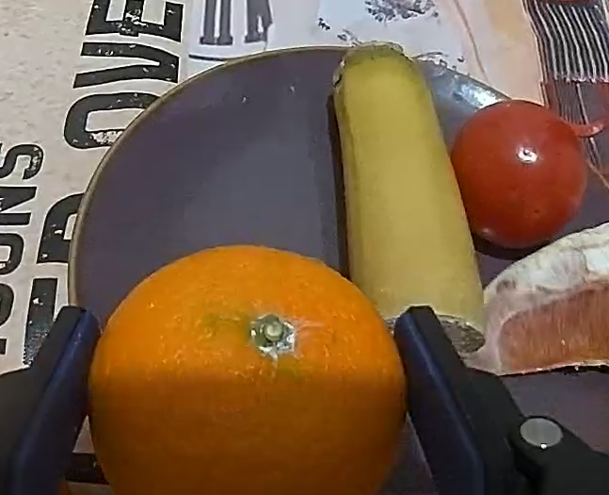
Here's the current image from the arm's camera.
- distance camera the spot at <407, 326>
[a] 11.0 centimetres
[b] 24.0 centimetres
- a
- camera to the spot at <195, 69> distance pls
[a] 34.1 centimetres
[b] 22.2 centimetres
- b
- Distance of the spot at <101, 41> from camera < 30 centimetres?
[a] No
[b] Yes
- b
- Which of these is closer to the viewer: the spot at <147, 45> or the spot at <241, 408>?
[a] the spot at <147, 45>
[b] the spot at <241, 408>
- b
